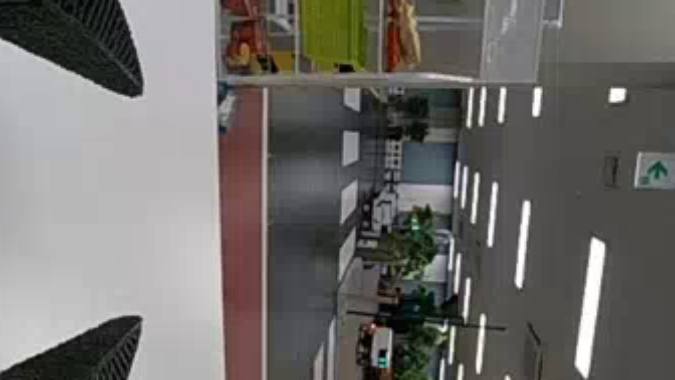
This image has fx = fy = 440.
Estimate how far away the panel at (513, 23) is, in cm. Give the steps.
Actual size ≈ 19.6 cm
Endpoints: (485, 21), (541, 25)
Apparent size = √((541 − 485)² + (25 − 21)²) = 56 px
Depth = focal length × actual size ÷ apparent size = 440 × 19.6 ÷ 56 = 154.0 cm
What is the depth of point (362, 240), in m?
7.76
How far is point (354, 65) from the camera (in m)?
1.44
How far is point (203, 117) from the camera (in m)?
0.48
